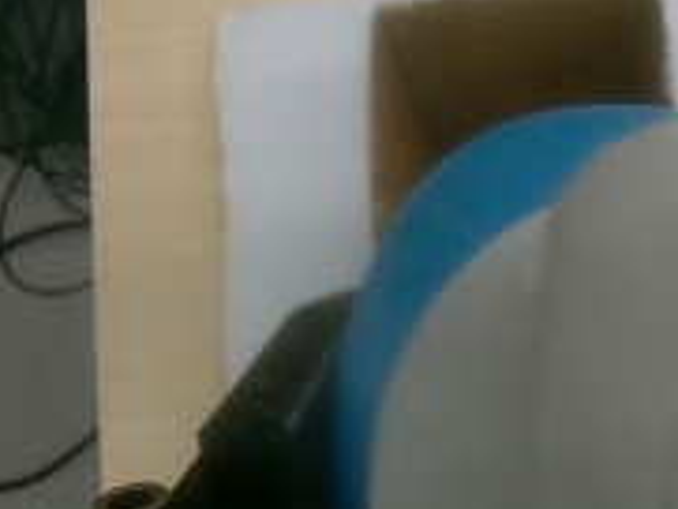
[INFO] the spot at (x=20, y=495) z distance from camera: 120cm
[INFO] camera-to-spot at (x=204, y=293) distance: 47cm
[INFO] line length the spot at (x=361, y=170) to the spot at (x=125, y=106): 15cm
